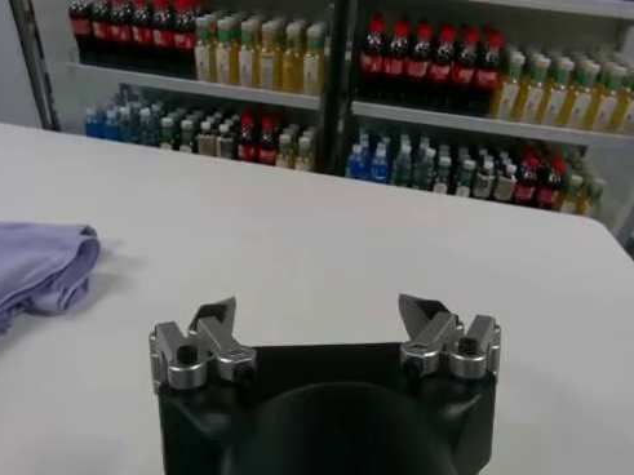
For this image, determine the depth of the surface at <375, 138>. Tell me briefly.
Depth: 1.61 m.
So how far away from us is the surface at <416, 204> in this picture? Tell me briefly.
Close to 0.61 m.
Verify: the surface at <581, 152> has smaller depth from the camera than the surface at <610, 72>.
No.
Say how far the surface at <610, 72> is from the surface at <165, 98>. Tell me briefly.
Roughly 1.54 m in a straight line.
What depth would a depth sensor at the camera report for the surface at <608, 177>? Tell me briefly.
It's about 1.50 m away.
